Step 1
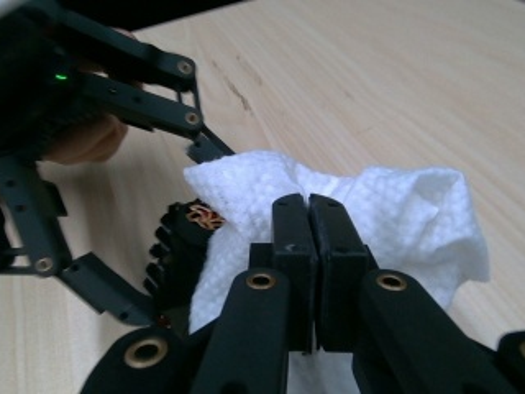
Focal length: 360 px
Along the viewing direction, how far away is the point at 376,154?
250 mm
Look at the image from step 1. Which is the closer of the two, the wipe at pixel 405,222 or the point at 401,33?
the wipe at pixel 405,222
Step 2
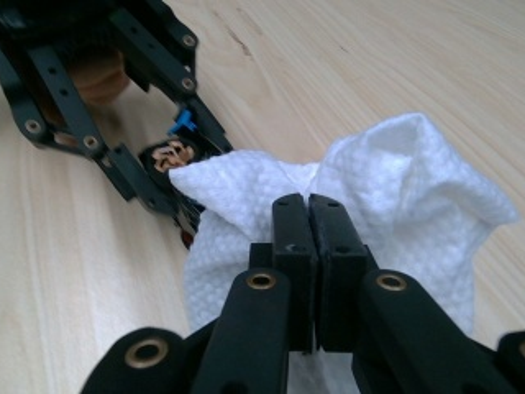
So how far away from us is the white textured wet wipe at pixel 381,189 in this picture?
90 mm
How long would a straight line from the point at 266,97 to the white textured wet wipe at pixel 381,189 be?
199 mm
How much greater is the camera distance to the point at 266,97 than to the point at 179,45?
96 mm
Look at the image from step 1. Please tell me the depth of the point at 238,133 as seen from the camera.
277 mm
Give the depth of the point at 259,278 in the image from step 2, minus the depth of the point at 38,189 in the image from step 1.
-71 mm
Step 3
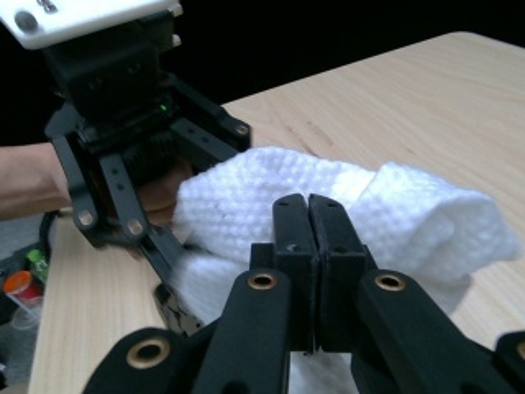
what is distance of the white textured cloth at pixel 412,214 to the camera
85 mm
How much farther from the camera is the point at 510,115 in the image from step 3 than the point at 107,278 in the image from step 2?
172 mm
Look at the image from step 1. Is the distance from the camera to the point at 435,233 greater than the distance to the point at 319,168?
no
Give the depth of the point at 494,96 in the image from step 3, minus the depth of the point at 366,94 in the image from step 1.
90 mm
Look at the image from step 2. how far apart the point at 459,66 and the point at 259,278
312 mm
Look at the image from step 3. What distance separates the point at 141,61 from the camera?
155 mm
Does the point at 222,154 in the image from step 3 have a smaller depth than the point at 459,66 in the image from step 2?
yes
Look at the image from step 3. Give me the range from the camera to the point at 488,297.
216 mm
